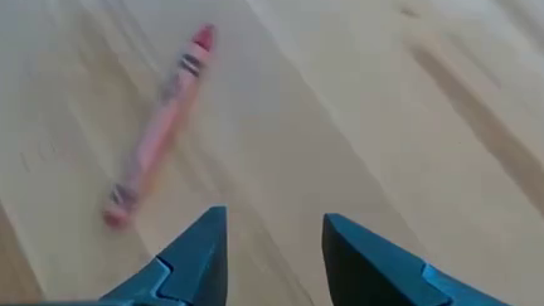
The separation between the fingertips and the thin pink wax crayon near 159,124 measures 8.5 cm.
